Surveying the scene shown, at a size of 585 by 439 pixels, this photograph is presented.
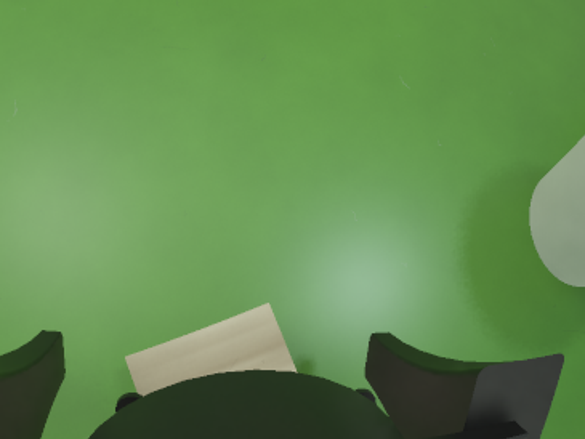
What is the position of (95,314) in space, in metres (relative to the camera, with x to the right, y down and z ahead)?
(-0.076, 0.038, 0.173)

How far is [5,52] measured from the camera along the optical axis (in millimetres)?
200

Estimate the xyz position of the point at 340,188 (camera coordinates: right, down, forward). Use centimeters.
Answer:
(2.0, -1.3, 19.9)

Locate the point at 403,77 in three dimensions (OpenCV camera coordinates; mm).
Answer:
(54, -65, 218)

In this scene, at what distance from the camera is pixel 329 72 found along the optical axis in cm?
21.4

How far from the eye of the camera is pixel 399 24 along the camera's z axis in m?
0.227

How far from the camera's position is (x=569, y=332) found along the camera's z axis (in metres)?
0.194

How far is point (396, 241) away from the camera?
195mm

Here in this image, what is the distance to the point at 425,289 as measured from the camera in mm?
191

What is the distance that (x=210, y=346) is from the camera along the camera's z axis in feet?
0.437

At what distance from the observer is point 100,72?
202 millimetres

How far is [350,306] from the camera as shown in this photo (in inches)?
7.33
